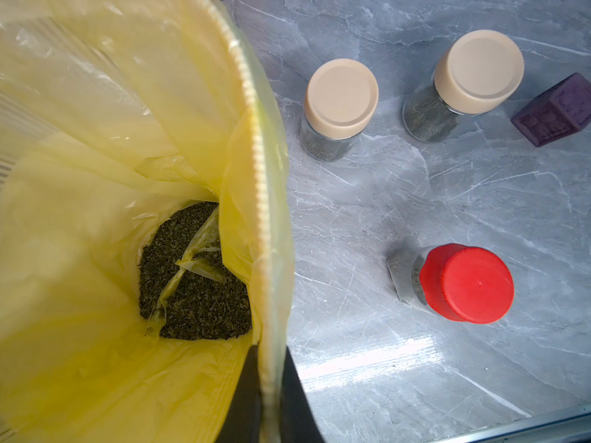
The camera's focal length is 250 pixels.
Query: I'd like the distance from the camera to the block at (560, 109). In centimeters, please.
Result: Around 35.7 cm.
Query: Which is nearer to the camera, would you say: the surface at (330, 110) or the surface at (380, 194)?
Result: The surface at (330, 110) is closest.
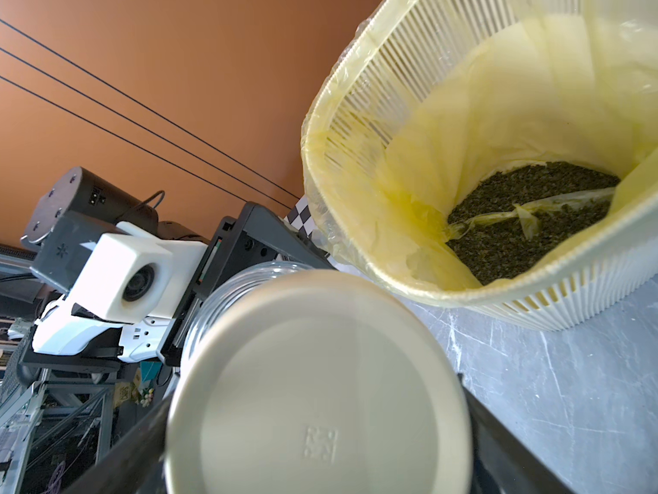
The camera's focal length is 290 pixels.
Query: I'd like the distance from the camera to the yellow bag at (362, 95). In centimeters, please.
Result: Around 29.1 cm.
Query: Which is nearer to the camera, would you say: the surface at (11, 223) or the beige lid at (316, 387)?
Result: The beige lid at (316, 387) is closest.
